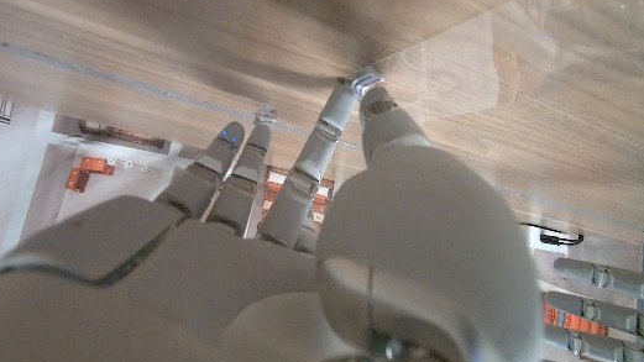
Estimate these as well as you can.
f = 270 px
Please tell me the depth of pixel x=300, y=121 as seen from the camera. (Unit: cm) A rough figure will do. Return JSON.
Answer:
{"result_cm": 23}
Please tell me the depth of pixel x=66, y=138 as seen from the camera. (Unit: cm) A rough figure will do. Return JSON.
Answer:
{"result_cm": 41}
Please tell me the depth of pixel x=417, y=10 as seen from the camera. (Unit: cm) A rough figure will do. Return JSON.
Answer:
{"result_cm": 10}
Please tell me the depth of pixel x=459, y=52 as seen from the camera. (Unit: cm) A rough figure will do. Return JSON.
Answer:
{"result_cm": 11}
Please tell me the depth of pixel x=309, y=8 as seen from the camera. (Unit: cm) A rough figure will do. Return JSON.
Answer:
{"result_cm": 10}
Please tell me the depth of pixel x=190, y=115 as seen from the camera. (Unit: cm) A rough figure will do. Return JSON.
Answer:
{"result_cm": 27}
